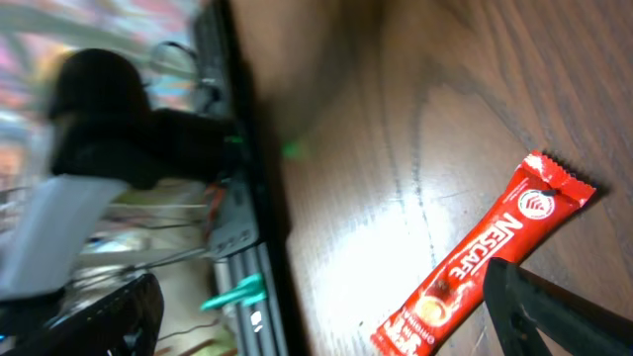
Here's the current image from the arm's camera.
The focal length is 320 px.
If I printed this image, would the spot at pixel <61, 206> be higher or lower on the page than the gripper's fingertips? Higher
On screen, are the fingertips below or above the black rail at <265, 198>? Below
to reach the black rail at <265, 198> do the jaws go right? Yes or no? No
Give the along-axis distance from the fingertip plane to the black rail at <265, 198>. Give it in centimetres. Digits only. 19.3
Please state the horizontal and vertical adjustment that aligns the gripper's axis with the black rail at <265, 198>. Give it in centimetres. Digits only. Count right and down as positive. (-4.6, 7.2)
